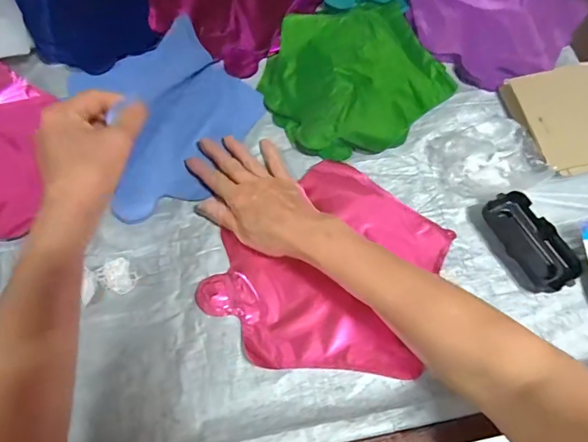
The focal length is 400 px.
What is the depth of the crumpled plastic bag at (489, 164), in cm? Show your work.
Edge pixels: (439, 178), (533, 145)
Actual size ≈ 11.7 cm
Size in pixels = √((533 - 439)² + (178 - 145)²) = 100 px
Depth = focal length × actual size / size in pixels = 400 × 11.7 / 100 = 46.8 cm
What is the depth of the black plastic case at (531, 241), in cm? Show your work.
Edge pixels: (497, 196), (565, 285)
Actual size ≈ 12.0 cm
Size in pixels = √((565 - 497)² + (285 - 196)²) = 112 px
Depth = focal length × actual size / size in pixels = 400 × 12.0 / 112 = 42.9 cm
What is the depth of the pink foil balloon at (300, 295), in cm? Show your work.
Edge pixels: (220, 235), (456, 235)
Actual size ≈ 24.8 cm
Size in pixels = 456 - 220 = 236 px
Depth = focal length × actual size / size in pixels = 400 × 24.8 / 236 = 42.0 cm
